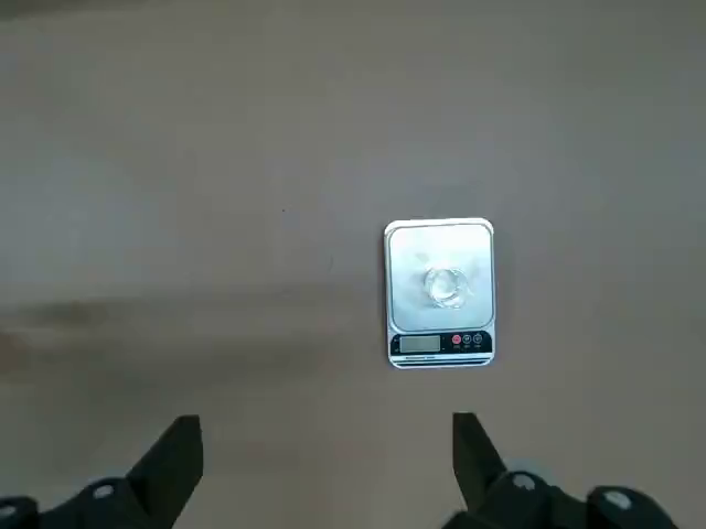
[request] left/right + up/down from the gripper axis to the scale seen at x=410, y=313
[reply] 8.3 centimetres to the right, then 5.8 centimetres down
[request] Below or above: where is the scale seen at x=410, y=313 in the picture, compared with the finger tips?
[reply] above
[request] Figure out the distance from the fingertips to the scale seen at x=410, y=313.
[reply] 43.1 centimetres
